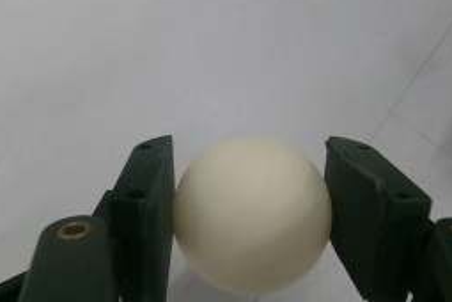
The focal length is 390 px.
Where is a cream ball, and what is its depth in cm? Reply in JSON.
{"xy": [254, 214], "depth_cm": 7.9}
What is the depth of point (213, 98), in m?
0.17
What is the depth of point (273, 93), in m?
0.18
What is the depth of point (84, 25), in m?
0.18
